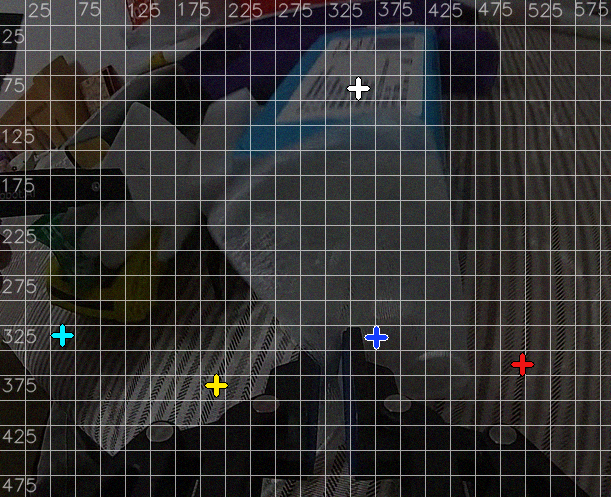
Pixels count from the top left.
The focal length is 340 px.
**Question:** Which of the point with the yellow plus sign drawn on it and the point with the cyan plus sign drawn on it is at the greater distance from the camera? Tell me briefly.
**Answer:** The point with the cyan plus sign drawn on it lies farther out.

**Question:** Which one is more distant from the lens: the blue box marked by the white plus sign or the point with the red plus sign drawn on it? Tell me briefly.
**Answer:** My answer is the blue box marked by the white plus sign.

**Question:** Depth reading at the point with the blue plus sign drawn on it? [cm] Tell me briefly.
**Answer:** I'd estimate 10.9cm.

